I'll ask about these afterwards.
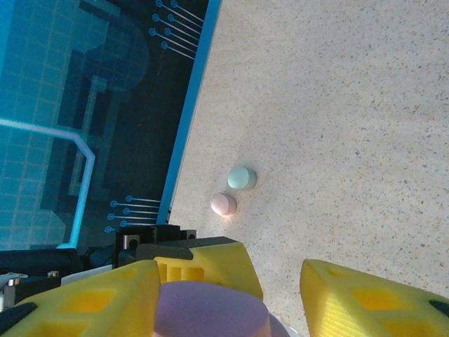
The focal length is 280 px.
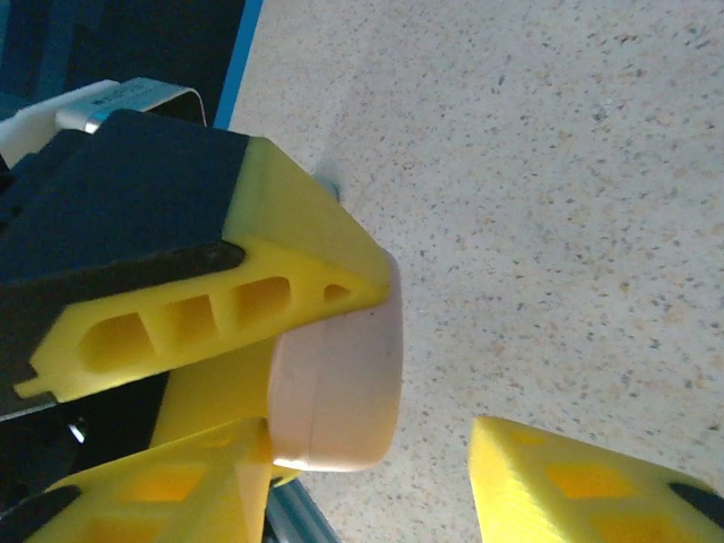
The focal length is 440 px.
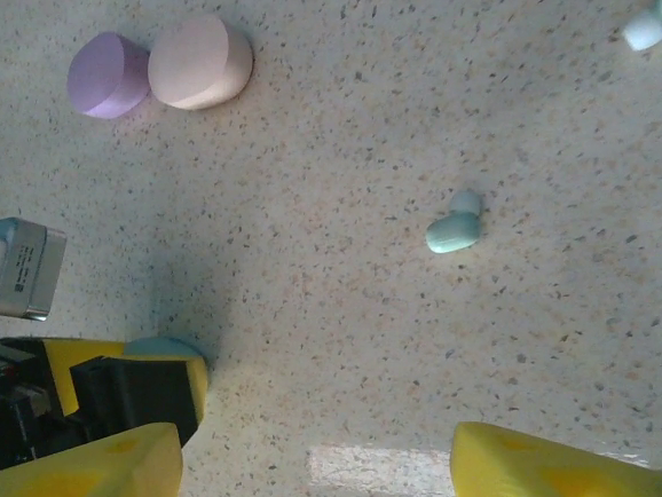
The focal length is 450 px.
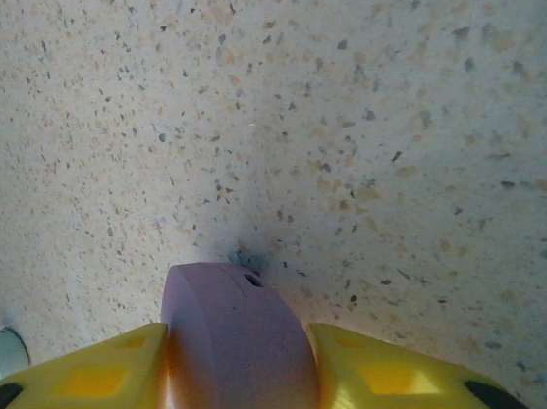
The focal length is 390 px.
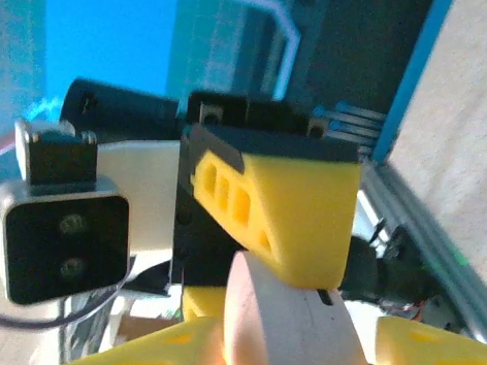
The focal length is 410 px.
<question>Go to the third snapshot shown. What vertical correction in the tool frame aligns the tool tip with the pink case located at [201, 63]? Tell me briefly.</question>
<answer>Just 7.0 cm up.</answer>
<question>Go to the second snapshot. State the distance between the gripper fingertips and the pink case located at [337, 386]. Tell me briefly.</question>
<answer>I estimate 1.8 cm.</answer>
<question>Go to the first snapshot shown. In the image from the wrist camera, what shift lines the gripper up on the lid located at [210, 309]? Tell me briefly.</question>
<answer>0.7 cm left and 1.4 cm down, roughly.</answer>
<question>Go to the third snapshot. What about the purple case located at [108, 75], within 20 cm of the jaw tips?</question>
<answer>nope</answer>
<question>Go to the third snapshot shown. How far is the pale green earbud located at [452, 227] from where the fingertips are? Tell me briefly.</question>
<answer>Close to 11.7 cm.</answer>
